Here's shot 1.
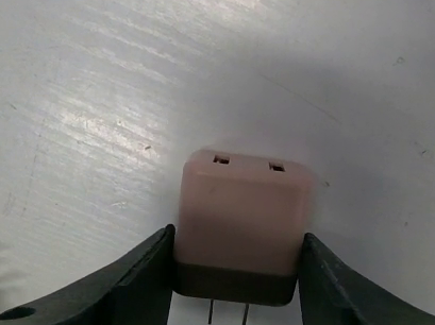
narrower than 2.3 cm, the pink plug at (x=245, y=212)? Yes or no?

no

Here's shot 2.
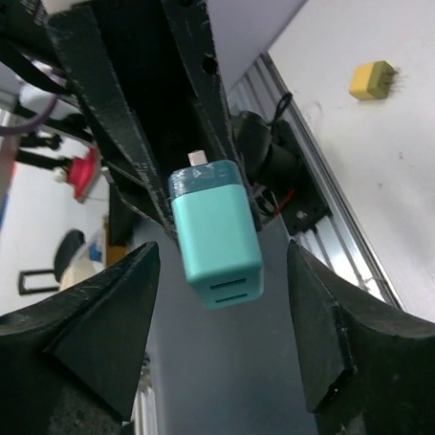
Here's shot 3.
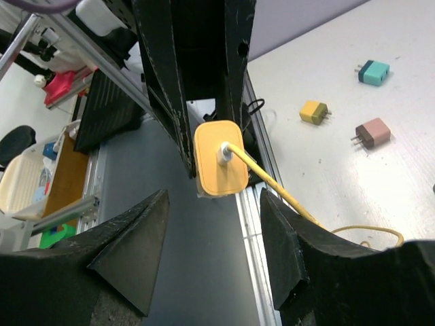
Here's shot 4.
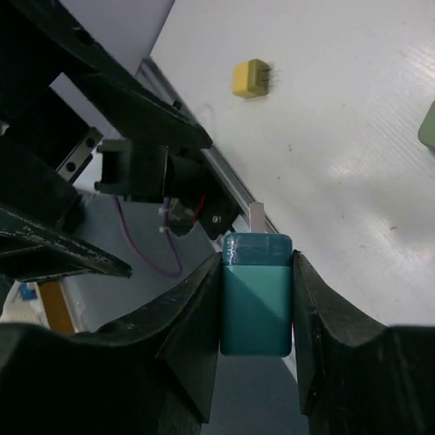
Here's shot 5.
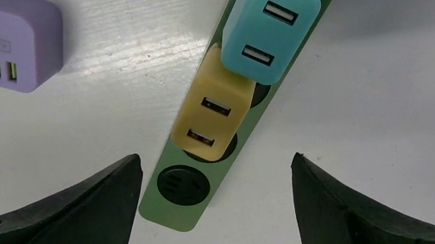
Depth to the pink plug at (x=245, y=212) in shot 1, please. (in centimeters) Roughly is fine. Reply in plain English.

I'd estimate 13 cm.

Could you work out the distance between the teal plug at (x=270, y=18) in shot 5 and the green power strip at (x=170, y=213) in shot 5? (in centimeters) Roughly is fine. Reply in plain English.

Close to 18 cm.

